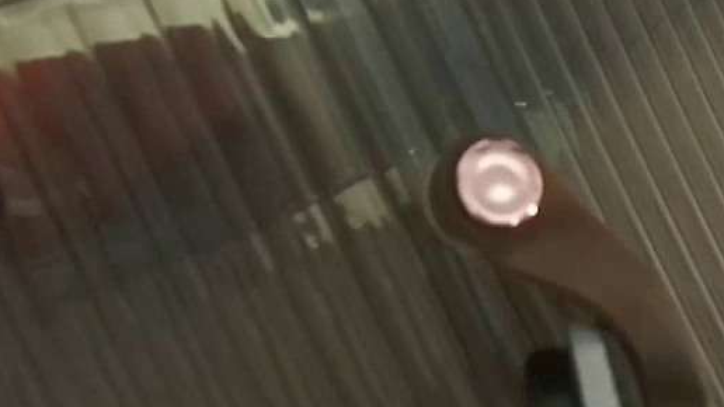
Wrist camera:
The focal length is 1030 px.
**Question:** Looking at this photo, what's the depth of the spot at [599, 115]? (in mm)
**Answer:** 267 mm.

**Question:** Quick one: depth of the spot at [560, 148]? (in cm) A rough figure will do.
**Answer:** 26 cm.

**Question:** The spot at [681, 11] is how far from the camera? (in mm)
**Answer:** 294 mm.

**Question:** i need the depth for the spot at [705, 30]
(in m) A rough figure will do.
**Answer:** 0.30 m.

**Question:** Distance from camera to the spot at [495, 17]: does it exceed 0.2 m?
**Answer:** Yes.

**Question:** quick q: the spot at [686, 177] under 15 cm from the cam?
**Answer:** No.

